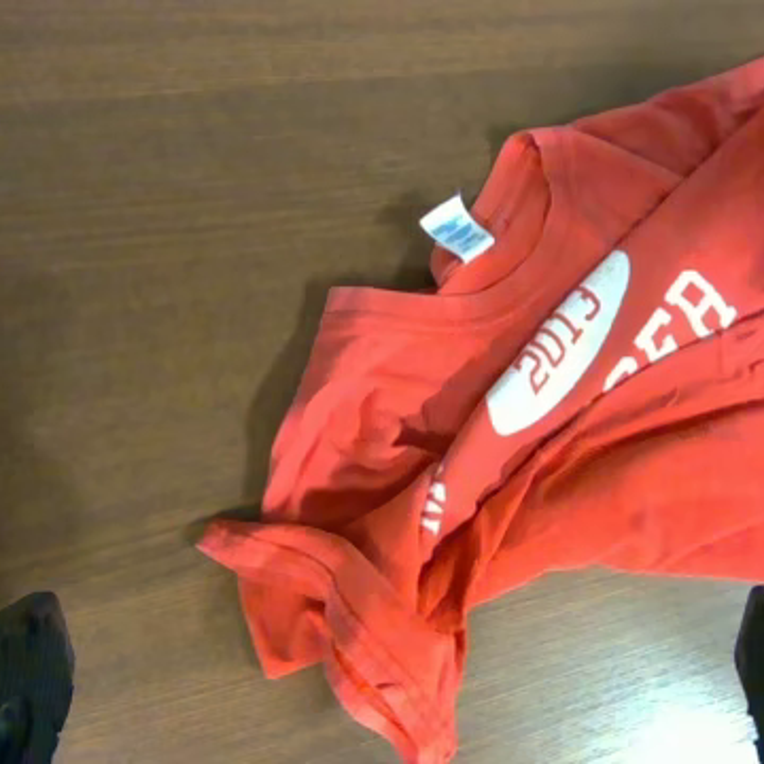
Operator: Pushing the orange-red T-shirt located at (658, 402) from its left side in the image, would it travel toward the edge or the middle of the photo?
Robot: The edge
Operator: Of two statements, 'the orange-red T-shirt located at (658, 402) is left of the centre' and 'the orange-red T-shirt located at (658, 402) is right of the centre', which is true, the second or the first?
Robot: The second
